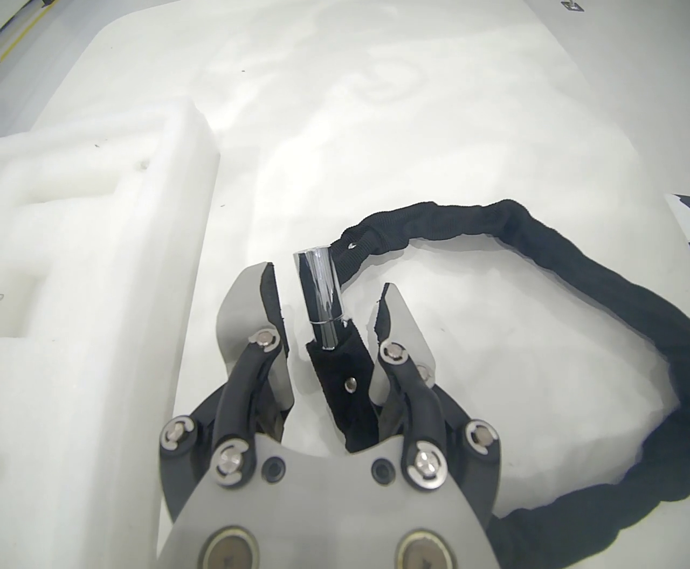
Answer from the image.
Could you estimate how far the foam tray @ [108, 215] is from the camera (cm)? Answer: about 15.6 cm
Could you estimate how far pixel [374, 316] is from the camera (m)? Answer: about 0.152 m
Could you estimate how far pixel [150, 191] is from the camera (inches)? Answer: about 6.1 in
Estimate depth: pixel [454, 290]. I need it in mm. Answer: about 155 mm
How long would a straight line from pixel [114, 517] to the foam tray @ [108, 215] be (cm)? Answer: about 16.3 cm
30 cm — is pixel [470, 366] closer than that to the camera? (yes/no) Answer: yes
